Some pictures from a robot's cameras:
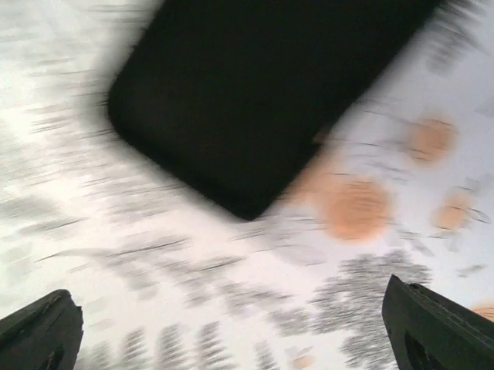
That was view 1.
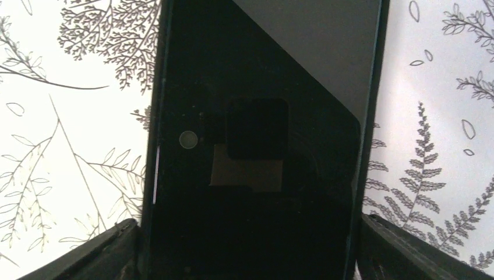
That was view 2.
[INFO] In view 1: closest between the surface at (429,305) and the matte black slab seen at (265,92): surface at (429,305)
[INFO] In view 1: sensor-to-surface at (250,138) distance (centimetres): 13
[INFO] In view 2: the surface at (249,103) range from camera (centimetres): 9
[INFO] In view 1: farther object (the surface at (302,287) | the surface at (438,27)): surface at (302,287)
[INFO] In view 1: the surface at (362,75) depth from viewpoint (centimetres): 12
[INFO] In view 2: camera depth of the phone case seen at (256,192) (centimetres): 10
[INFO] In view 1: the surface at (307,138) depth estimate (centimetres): 13
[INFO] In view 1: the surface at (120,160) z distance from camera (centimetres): 13
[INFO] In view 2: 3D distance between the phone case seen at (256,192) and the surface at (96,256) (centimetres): 5
